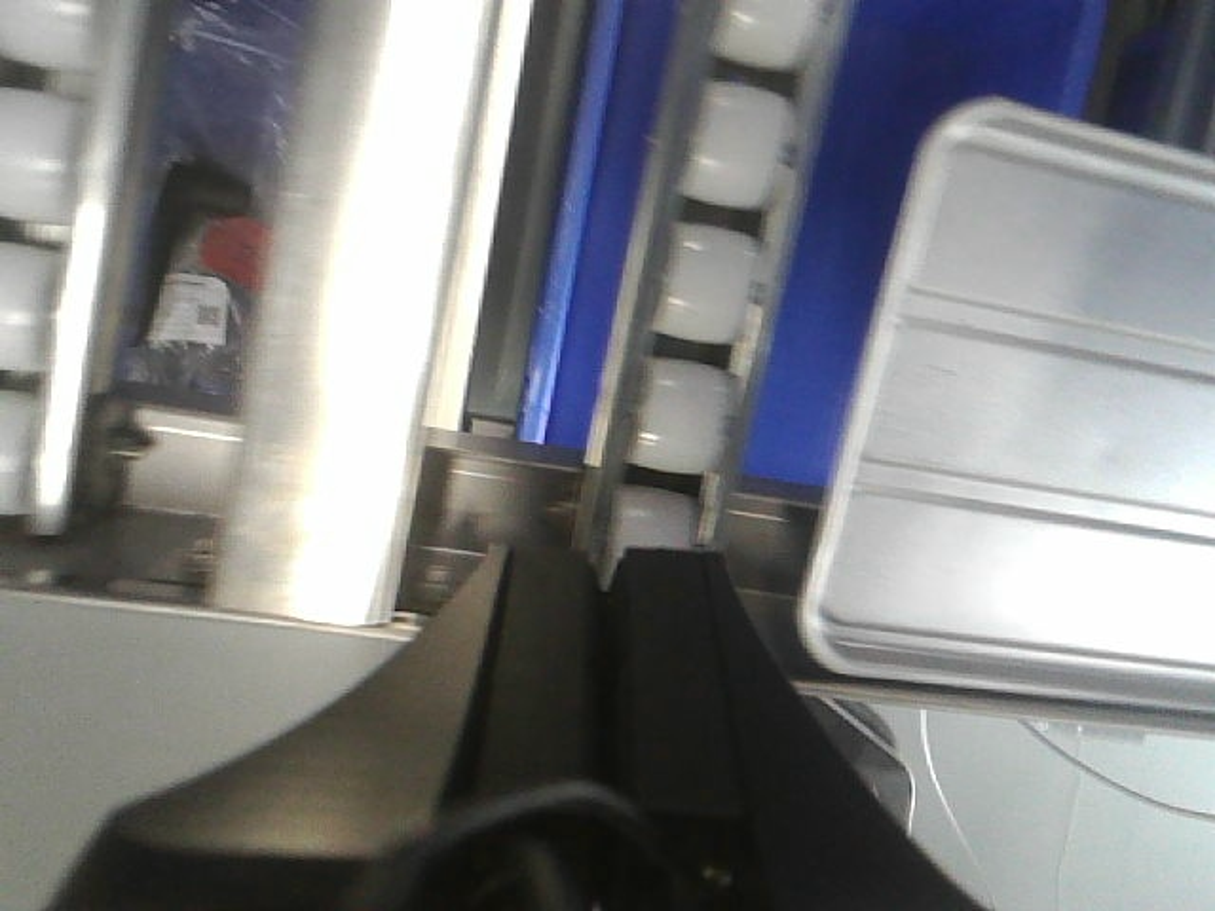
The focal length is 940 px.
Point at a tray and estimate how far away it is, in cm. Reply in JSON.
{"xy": [1045, 399], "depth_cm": 24.6}
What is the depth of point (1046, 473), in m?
0.249
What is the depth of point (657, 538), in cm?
25.3
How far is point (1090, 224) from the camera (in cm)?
23.9
